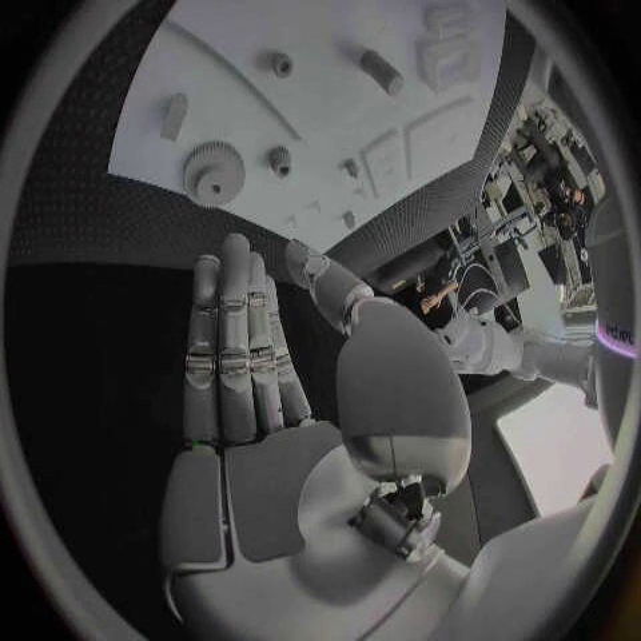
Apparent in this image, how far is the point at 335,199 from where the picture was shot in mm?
254

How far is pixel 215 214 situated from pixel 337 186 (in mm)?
165

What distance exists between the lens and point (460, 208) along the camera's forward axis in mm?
426

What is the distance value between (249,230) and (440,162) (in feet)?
1.089

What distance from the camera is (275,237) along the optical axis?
0.289 metres

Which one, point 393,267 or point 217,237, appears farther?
point 393,267

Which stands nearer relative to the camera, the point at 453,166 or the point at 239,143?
the point at 239,143

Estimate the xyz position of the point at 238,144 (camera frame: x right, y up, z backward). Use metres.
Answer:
(-0.070, 0.128, -0.126)

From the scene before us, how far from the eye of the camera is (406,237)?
0.522 meters

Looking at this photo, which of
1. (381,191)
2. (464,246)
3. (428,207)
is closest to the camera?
(381,191)

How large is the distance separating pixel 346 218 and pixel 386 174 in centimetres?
9.1

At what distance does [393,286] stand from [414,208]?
1.236 meters

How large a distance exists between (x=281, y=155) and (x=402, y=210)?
1.045ft

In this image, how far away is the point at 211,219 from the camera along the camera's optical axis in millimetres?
192

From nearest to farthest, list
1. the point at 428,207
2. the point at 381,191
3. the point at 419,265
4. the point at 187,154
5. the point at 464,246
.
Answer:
the point at 187,154
the point at 381,191
the point at 428,207
the point at 464,246
the point at 419,265

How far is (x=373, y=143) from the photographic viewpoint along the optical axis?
0.172m

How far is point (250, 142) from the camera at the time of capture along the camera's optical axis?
0.423ft

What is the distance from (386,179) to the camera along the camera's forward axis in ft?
0.773

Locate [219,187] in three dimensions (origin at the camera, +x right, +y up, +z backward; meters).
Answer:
(-0.090, 0.100, -0.139)

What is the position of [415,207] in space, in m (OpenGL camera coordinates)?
(0.239, 0.214, -0.359)

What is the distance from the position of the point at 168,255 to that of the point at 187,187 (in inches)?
4.87

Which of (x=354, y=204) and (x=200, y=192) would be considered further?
(x=354, y=204)

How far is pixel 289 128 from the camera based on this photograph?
0.431 ft
